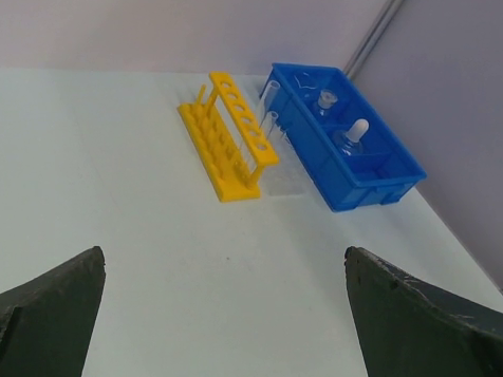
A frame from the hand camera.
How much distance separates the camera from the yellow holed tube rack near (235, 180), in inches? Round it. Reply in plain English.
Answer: Its depth is about 28 inches.
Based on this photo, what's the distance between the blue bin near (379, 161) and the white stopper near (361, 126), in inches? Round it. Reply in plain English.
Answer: Just about 4 inches.
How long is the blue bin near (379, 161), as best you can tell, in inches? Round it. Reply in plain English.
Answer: My estimate is 15 inches.
